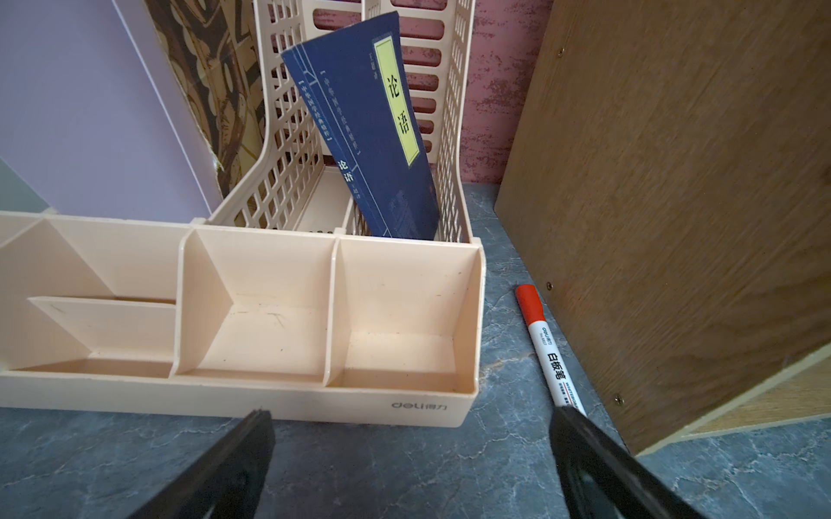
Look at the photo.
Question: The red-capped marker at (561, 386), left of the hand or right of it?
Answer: right

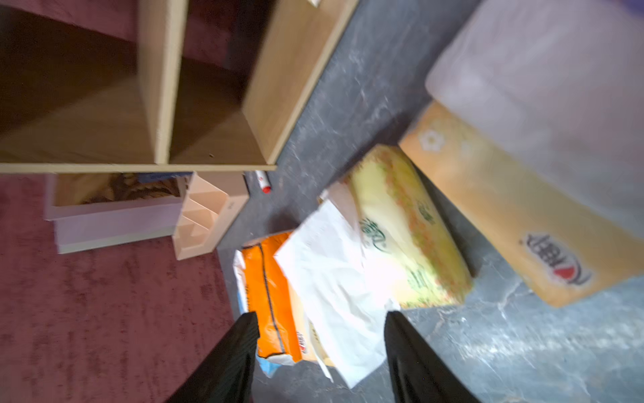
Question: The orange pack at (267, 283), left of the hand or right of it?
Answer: left

